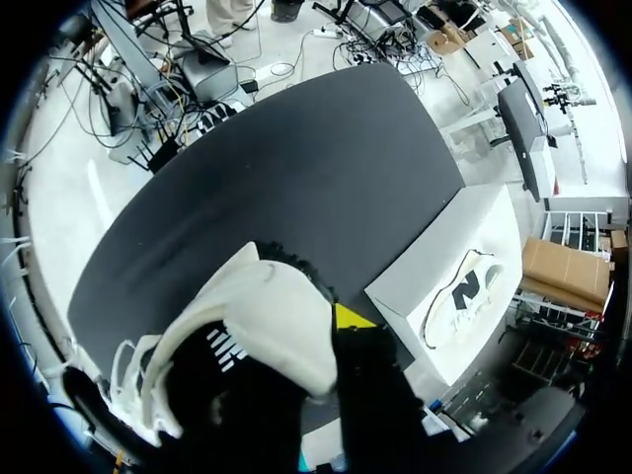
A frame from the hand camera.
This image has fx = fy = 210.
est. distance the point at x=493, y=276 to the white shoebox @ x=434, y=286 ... 313 millimetres.
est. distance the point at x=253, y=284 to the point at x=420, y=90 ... 1930 millimetres.
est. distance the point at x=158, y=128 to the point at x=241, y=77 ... 594 millimetres.
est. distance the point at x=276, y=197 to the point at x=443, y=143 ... 436 millimetres.
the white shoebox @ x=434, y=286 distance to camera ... 263 millimetres.
